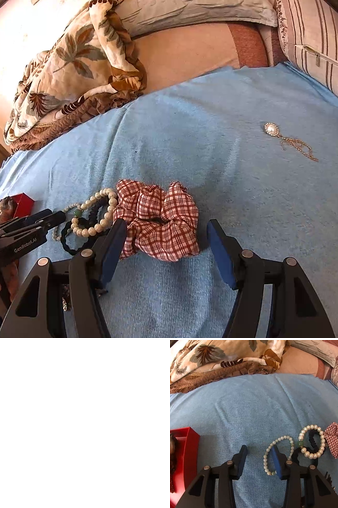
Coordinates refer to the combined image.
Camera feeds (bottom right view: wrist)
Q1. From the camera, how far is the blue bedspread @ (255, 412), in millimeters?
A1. 158

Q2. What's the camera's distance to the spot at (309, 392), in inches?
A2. 7.7

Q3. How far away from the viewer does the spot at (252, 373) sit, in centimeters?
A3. 27.2

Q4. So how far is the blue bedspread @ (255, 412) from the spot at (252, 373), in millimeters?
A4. 211

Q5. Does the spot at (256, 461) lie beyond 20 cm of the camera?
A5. Nope.

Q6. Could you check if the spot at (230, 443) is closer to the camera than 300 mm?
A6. Yep.

